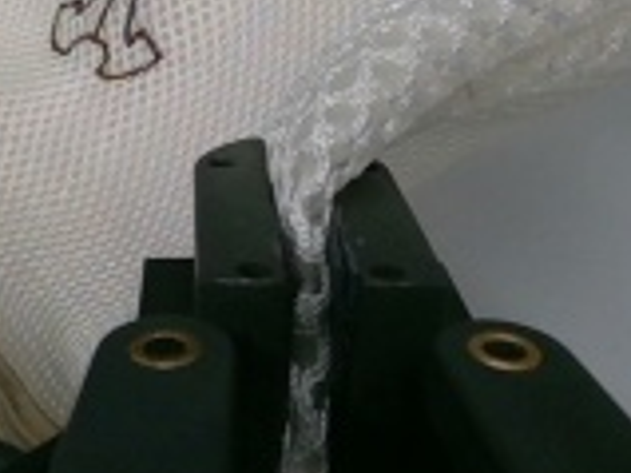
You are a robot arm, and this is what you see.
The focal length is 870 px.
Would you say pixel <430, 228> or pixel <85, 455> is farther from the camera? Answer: Of pixel <430, 228> and pixel <85, 455>, the more remote from the camera is pixel <430, 228>.
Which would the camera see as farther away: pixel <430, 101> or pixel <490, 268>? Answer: When pixel <430, 101> and pixel <490, 268> are compared by camera distance, the farther is pixel <490, 268>.
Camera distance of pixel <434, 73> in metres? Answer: The image puts pixel <434, 73> at a depth of 0.120 m.
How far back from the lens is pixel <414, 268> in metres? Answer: In this image, the depth of pixel <414, 268> is roughly 0.087 m.
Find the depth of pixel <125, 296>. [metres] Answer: The z-distance from the camera to pixel <125, 296> is 0.213 m.
